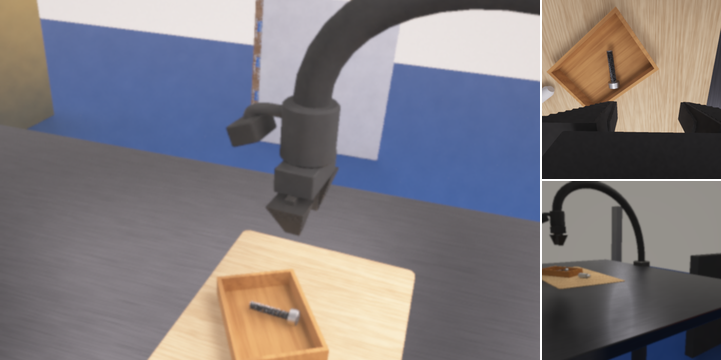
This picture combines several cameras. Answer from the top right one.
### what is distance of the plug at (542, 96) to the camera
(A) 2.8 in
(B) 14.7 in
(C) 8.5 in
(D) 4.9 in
C

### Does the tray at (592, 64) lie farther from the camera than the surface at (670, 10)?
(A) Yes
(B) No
A

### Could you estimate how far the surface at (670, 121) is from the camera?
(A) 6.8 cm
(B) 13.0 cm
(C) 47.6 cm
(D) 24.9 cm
D

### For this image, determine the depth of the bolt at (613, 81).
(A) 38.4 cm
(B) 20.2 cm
B

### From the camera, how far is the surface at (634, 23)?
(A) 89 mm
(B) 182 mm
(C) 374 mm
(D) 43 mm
B

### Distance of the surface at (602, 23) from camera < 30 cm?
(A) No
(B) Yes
B

